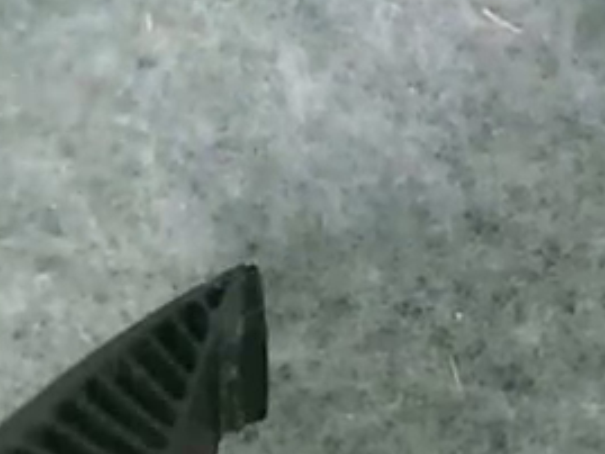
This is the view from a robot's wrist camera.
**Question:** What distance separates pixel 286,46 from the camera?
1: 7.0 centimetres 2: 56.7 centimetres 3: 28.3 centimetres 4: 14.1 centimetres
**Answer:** 4

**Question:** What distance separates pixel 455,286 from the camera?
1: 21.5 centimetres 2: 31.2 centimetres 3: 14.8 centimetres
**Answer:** 3

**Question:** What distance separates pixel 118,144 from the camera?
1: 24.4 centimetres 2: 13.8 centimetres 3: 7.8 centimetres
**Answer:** 2

